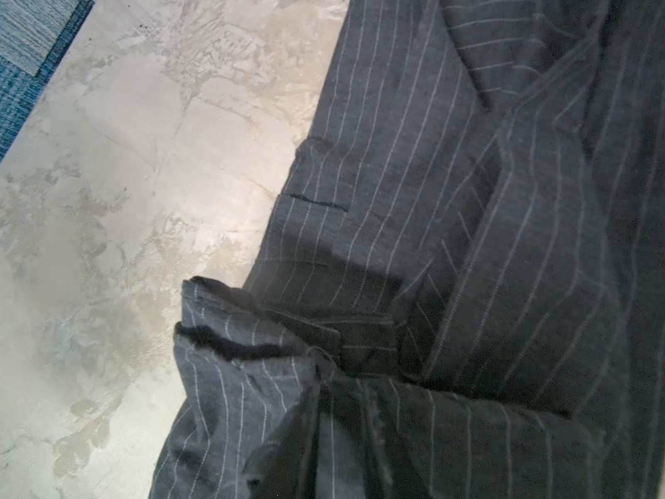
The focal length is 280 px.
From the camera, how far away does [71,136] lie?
0.316 meters

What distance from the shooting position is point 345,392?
0.095 m

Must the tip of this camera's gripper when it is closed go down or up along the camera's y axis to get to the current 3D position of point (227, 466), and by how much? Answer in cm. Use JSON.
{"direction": "down", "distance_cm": 5.0}

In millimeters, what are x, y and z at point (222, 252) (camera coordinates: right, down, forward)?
(-82, 2, 212)

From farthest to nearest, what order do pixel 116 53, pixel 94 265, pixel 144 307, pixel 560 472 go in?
pixel 116 53 → pixel 94 265 → pixel 144 307 → pixel 560 472

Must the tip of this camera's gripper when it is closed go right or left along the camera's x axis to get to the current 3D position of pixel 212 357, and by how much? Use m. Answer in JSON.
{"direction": "left", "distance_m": 0.052}

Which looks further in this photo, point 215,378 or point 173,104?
point 173,104

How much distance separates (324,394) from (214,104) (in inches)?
9.88

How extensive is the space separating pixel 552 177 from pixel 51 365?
0.374 m

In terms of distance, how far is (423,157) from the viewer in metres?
0.158

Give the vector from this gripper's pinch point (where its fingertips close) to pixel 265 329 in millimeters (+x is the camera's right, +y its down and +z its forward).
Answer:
(-29, -19, 19)

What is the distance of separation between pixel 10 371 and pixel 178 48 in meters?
0.323

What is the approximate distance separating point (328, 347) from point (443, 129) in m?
0.126

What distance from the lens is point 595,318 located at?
0.340 feet

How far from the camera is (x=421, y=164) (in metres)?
0.159

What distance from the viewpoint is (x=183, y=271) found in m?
0.220

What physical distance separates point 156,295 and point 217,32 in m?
0.240

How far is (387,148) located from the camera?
162 mm

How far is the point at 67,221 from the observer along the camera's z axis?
28.2 cm

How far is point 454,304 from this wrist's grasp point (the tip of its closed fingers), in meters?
0.058

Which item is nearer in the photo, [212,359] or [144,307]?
[212,359]

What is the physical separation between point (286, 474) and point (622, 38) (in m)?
0.201

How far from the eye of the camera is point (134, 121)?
0.935 ft

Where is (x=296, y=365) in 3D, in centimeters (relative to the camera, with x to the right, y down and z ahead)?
(-1.3, 3.9, 10.2)

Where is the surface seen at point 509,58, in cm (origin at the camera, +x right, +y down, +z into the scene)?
(9.9, -10.0, 15.2)

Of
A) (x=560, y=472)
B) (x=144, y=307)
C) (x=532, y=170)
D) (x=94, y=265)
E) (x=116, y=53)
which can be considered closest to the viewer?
(x=560, y=472)

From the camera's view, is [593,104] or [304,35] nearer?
[593,104]
